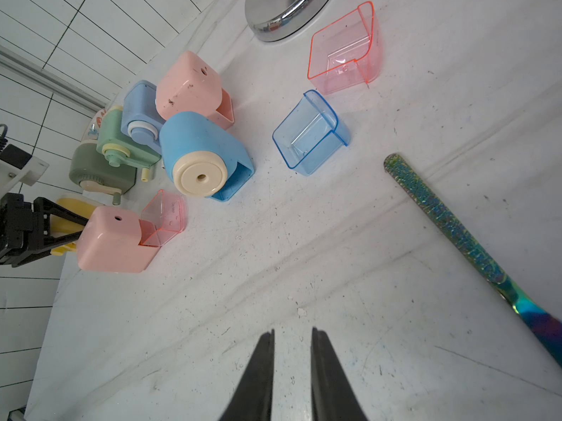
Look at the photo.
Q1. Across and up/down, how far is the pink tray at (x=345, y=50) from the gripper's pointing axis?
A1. 2.0 in to the right and 4.5 in up

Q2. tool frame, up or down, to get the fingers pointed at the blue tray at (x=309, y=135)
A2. up

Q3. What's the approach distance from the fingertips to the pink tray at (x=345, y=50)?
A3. 9.0 in

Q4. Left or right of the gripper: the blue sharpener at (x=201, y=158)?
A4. left

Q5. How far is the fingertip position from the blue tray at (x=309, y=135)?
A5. 7.6 in

